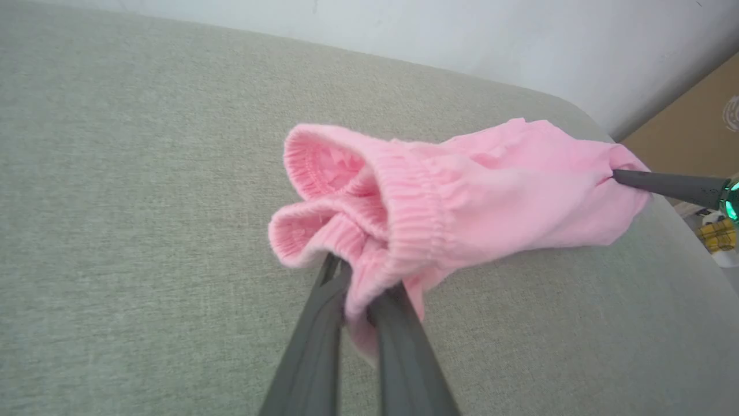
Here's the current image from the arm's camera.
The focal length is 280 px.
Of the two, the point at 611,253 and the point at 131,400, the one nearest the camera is the point at 131,400.
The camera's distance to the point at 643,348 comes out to 23 cm.
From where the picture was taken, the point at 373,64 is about 35 cm away.
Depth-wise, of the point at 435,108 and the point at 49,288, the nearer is the point at 49,288.
